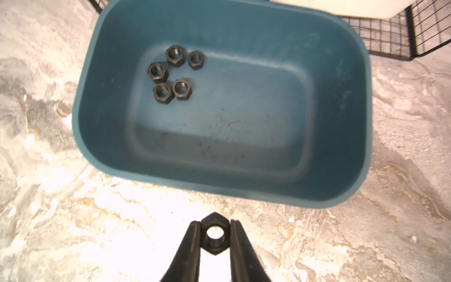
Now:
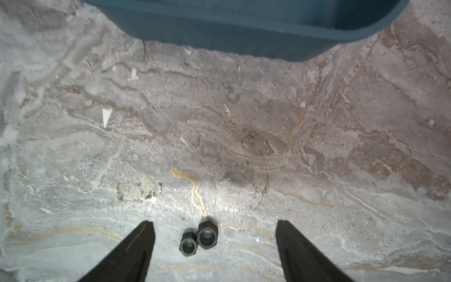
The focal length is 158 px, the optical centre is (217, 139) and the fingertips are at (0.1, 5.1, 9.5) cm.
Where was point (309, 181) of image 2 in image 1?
out of view
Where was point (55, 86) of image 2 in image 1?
[68, 198]
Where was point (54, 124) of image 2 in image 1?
[60, 235]
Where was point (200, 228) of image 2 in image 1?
out of view
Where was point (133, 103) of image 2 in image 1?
[136, 215]
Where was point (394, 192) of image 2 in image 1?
out of view
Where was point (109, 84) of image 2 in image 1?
[117, 197]
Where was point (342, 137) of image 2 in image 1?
[331, 252]
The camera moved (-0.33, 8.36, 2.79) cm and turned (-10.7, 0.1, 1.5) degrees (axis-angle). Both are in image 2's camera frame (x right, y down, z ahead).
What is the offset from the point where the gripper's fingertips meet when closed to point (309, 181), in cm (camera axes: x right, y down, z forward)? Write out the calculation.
Same point in image 1: out of view, so can't triangulate
Depth ≈ 17.2 cm
Right of the camera ≈ 10.1 cm
Down from the camera ≈ 4.3 cm
Offset = (right, down, depth) − fingertips = (10.1, 4.3, 17.2) − (0.1, 5.1, 9.5) = (10.0, -0.8, 7.7) cm
If I closed now, would that point be between the fingertips? no
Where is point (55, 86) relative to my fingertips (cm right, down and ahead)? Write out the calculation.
Same point in image 1: (68, 198)
Lens distortion: small, but non-square pixels can throw off triangulation
Depth ≈ 16.1 cm
Right of the camera ≈ -16.5 cm
Down from the camera ≈ -5.1 cm
Offset = (right, down, depth) − fingertips = (-16.5, -5.1, 16.1) − (0.1, 5.1, 9.5) = (-16.6, -10.2, 6.6) cm
If I closed now, would that point be between the fingertips? no
